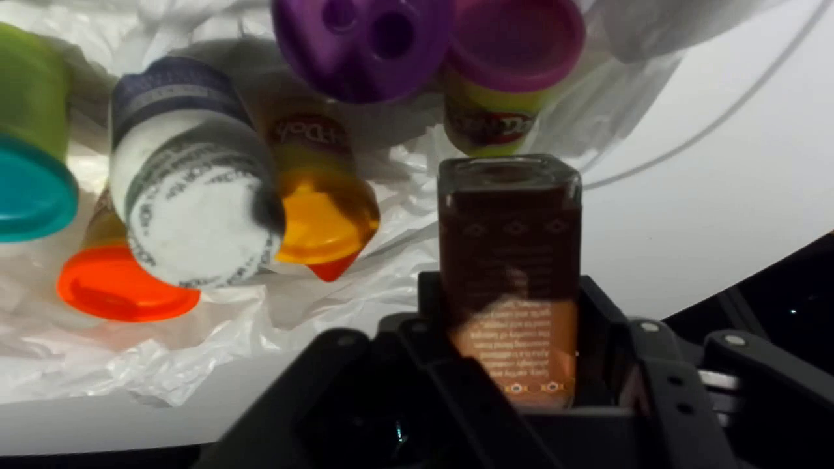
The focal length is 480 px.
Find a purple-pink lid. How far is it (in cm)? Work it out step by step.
Position in the image: (363, 46)
Edge pixels: (282, 51), (446, 51)
Span in the image = 446 - 282 = 164 px
Actual span ≈ 4.7 cm
Depth = focal length * actual span / span in the image = 480 * 4.7 / 164 = 13.8 cm
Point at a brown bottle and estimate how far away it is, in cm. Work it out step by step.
Position in the image: (508, 197)
Edge pixels: (442, 281), (578, 281)
Span in the image = 578 - 442 = 136 px
Actual span ≈ 3.9 cm
Depth = focal length * actual span / span in the image = 480 * 3.9 / 136 = 13.8 cm
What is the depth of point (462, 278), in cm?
13.7
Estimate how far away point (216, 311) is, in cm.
25.0
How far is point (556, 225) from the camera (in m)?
0.132
